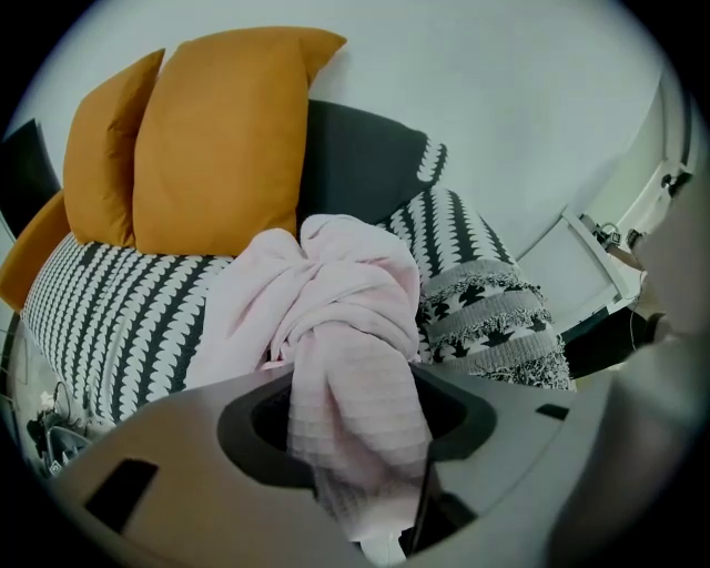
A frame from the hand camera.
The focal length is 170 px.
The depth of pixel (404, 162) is 34.5 cm.
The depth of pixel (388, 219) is 43.4 cm.
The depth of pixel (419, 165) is 35.0 cm.
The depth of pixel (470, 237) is 25.5 cm.
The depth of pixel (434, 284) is 28.9 cm.
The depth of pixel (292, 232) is 29.3 cm.
